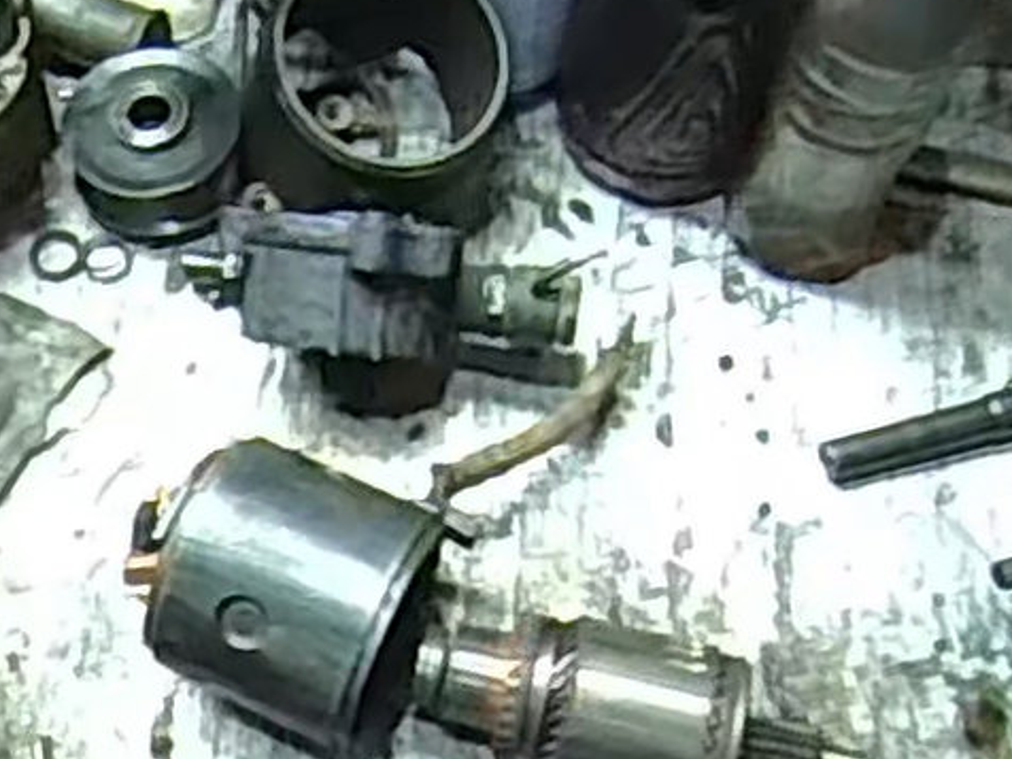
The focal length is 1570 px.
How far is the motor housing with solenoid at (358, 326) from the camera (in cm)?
54.5
